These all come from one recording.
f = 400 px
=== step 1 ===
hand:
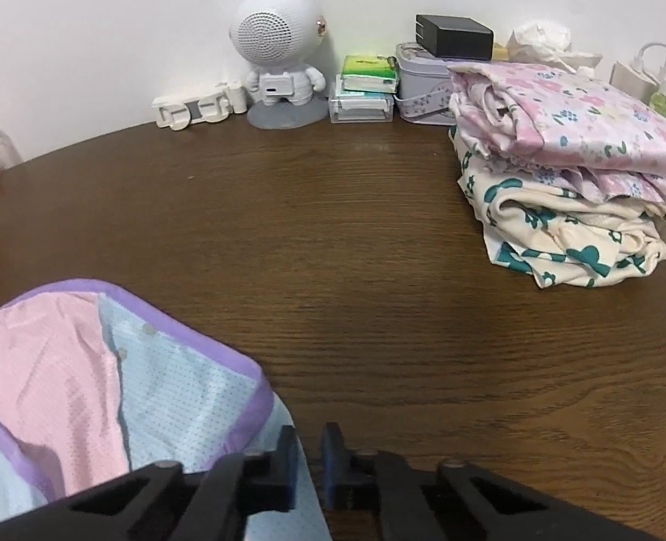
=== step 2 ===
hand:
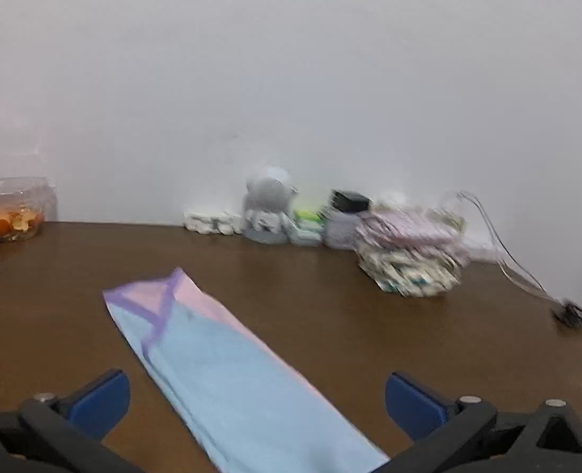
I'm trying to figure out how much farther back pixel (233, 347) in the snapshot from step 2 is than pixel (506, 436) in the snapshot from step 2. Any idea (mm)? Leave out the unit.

289

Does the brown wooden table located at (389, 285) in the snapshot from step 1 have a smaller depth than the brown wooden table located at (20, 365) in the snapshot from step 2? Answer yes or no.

Yes

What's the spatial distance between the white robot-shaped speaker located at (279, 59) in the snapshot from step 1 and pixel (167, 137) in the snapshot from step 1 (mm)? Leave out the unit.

144

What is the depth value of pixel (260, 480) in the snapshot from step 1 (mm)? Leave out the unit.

91

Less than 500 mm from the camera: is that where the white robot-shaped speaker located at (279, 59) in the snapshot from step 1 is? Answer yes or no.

Yes

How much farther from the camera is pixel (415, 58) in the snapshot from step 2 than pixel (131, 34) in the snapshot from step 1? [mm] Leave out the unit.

373

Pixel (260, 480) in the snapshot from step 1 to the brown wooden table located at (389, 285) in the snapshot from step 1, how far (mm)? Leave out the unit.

146

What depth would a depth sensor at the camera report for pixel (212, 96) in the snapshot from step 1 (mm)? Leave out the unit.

366

